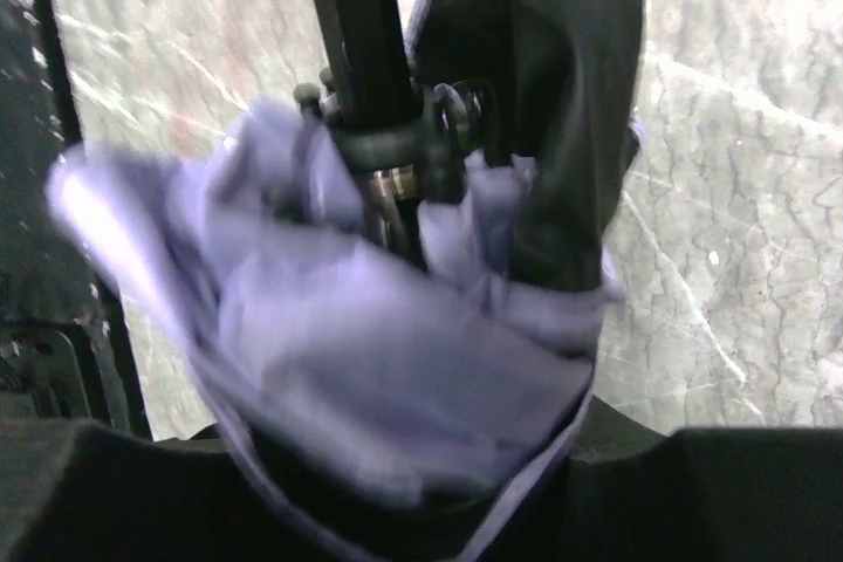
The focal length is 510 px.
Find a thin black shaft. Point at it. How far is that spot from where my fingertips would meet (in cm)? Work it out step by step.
Where the fingertips would meet: pixel (447, 342), depth ≈ 14.9 cm
Thin black shaft: pixel (372, 96), depth ≈ 7.1 cm
Forward = object depth - fingertip depth = 7.1 - 14.9 = -7.8 cm
Right of the fingertips ≈ -0.7 cm
Down from the fingertips ≈ -4.4 cm
Distance = √(forward² + right² + down²) = √((-7.8)² + (-0.7)² + (-4.4)²) = 9.0 cm
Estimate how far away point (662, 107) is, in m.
0.164
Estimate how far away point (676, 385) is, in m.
0.186
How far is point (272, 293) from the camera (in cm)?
6.2
